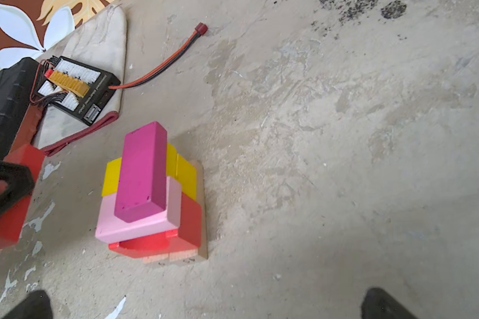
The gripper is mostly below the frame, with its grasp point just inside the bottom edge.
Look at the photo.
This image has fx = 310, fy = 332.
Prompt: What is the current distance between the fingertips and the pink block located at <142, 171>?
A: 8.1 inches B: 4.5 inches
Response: B

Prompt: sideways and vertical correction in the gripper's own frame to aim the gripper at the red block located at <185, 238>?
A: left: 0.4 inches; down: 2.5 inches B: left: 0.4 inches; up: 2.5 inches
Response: A

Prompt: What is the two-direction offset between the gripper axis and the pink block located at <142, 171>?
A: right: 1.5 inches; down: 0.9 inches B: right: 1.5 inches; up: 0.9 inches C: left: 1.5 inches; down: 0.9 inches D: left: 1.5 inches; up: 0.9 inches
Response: C

